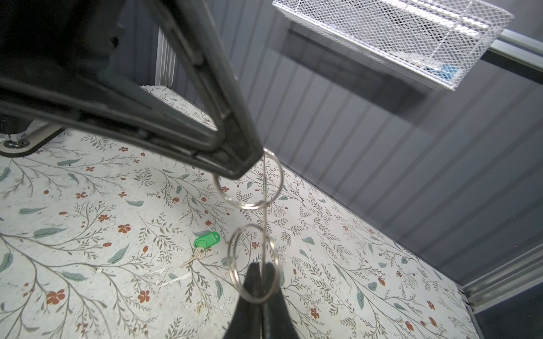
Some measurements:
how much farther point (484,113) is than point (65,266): 0.172 m
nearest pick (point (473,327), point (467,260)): Point (473,327)
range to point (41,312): 0.201 m
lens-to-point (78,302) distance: 0.217 m
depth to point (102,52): 0.064 m
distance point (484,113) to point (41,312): 0.782 m
